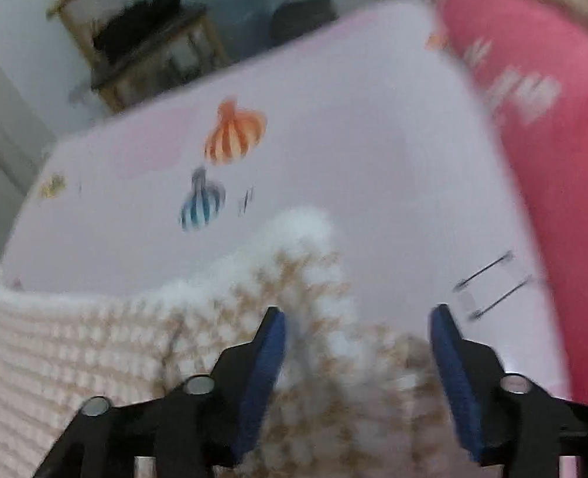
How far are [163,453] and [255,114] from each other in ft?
0.935

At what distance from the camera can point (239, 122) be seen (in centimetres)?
30.6

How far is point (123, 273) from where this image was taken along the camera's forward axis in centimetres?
25.1

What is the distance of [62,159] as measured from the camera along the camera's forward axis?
45.0cm

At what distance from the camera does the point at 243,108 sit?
317mm

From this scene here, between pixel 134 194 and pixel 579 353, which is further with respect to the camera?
pixel 134 194

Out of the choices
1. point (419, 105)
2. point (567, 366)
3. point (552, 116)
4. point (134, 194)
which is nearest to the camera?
point (567, 366)

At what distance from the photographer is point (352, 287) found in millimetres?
165

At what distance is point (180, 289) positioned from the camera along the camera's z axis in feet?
0.678

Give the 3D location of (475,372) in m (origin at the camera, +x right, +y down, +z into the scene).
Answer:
(0.043, 0.033, 0.075)

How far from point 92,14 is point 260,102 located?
1.548 meters

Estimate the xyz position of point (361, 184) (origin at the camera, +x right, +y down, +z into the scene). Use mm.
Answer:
(38, -31, 202)

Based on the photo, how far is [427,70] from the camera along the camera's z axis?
0.230 metres

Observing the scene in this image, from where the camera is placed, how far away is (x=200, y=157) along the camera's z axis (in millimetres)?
301

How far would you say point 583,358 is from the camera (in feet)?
0.354

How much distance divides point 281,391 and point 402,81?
0.216 metres

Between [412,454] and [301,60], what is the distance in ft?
1.083

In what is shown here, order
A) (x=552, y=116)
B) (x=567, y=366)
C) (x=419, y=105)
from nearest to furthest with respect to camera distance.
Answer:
(x=567, y=366) → (x=552, y=116) → (x=419, y=105)

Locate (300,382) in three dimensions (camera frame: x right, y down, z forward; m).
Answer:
(0.001, 0.056, 0.134)

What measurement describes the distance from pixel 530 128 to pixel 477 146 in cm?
3.4

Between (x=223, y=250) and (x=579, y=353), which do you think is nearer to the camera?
(x=579, y=353)

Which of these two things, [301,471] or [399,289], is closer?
[301,471]

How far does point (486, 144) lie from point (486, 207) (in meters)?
0.046
